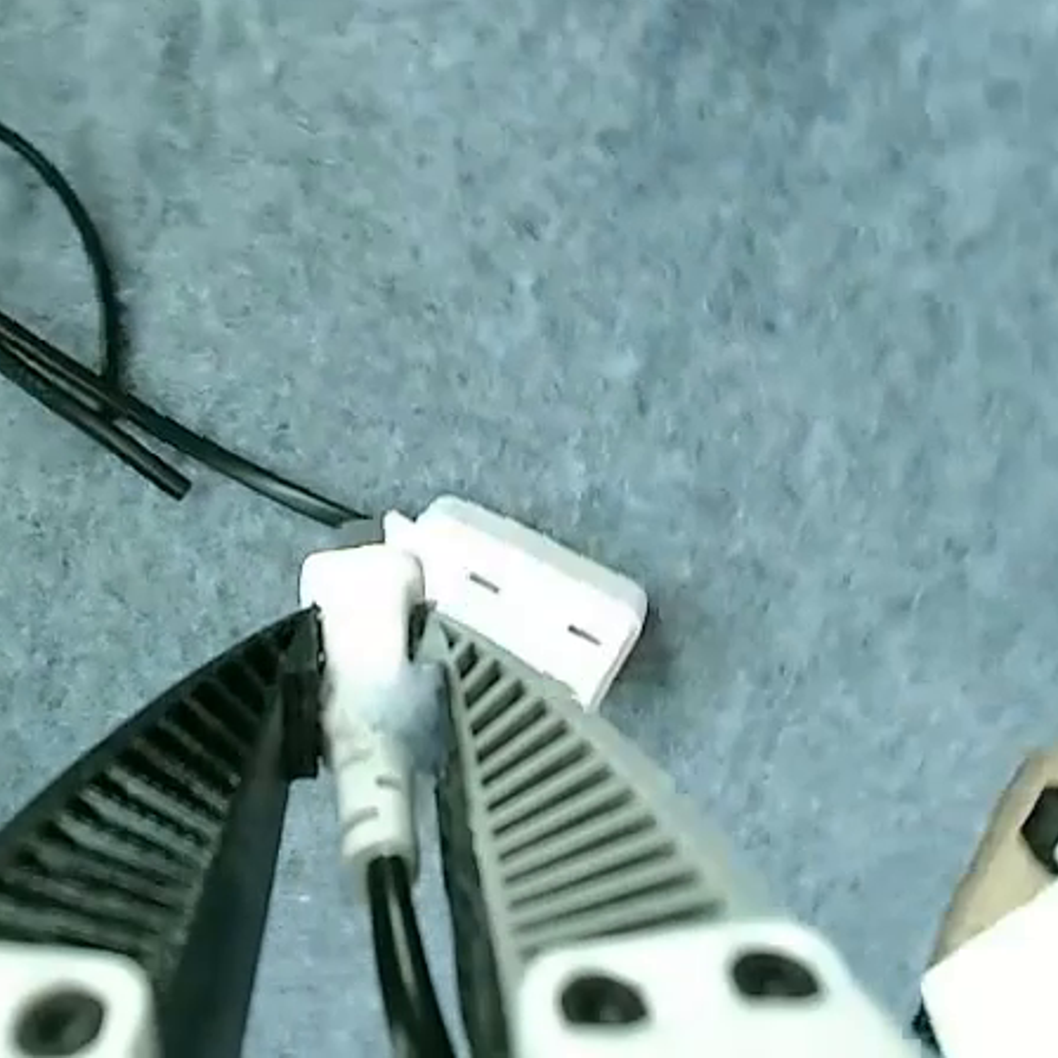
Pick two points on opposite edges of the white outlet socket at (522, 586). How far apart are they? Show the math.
Actual size ≈ 4.9 cm
Endpoints: (416, 517), (627, 656)
Size in pixels = √((627 − 416)² + (656 − 517)²) = 253 px
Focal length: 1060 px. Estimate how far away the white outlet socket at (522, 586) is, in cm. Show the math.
Distance = focal length × actual size / size in pixels = 1060 × 4.9 / 253 = 20.5 cm
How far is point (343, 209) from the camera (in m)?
0.218
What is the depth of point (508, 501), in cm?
22.3
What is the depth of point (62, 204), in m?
0.233
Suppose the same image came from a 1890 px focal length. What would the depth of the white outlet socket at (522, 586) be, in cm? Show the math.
Distance = focal length × actual size / size in pixels = 1890 × 4.9 / 253 = 36.6 cm
